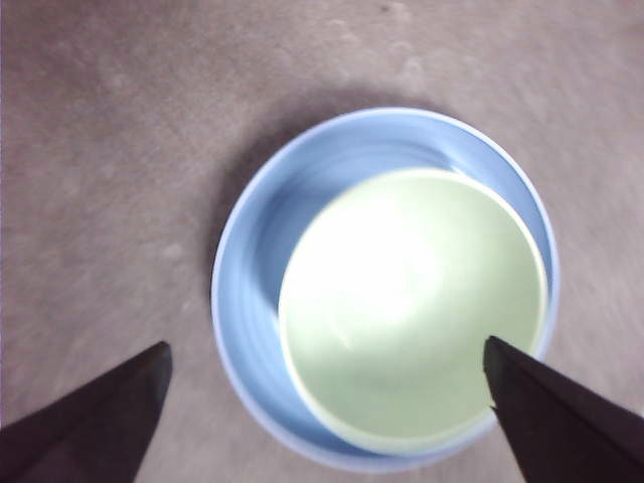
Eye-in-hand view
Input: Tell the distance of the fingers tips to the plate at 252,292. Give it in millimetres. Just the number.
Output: 131
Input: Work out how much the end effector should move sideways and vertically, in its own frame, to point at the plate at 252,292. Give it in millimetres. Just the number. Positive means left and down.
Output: [43, 41]
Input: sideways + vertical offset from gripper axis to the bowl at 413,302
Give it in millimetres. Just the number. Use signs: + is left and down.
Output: [-50, 61]
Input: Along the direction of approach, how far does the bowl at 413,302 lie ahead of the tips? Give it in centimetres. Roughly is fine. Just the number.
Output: 14
